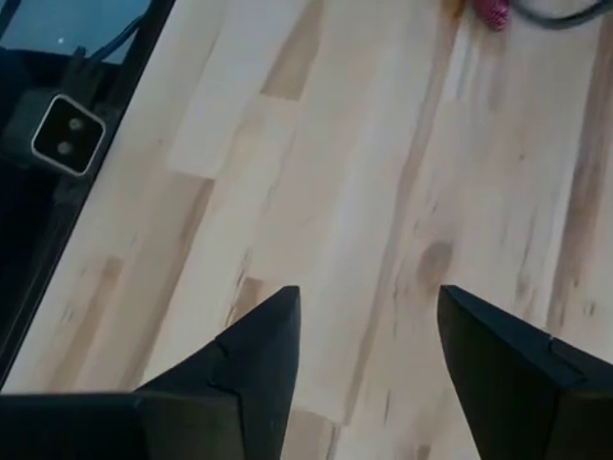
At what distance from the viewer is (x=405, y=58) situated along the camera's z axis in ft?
0.928

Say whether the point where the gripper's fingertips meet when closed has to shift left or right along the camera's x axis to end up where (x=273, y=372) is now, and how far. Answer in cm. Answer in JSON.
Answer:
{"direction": "left", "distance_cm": 2.5}

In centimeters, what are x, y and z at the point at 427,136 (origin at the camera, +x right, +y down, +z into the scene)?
(7.9, -6.1, 26.3)

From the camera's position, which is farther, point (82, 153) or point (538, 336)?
point (82, 153)

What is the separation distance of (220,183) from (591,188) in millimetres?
235

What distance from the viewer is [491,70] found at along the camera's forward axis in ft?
0.868

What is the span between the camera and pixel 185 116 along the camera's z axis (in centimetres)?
31.4

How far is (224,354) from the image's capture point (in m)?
0.070

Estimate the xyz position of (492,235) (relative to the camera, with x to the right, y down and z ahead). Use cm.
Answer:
(11.0, 0.3, 23.7)

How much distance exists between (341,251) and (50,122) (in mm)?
205

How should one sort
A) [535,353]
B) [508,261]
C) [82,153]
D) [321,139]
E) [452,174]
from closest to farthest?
[535,353]
[508,261]
[452,174]
[321,139]
[82,153]

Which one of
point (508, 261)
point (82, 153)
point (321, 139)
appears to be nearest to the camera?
point (508, 261)

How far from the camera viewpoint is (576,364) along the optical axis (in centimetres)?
6.1

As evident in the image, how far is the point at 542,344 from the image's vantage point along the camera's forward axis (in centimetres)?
6.9

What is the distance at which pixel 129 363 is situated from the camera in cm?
27.1

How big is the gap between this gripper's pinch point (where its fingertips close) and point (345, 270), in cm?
14.5

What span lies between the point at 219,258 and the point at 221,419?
227 millimetres

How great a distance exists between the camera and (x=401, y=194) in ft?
0.843

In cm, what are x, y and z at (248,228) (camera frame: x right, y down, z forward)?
(-3.7, -0.1, 27.7)

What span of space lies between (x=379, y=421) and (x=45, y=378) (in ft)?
0.720

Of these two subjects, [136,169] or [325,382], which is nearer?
[325,382]

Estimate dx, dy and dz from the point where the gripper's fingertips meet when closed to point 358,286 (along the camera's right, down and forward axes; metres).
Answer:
(0.013, 0.016, 0.140)

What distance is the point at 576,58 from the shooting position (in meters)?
0.253

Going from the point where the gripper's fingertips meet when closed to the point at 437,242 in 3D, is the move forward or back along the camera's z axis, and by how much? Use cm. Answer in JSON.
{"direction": "forward", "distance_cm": 13.6}

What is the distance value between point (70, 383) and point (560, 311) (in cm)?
30.2

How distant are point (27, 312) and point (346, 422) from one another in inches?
9.16

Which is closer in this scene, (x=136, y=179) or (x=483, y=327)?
(x=483, y=327)
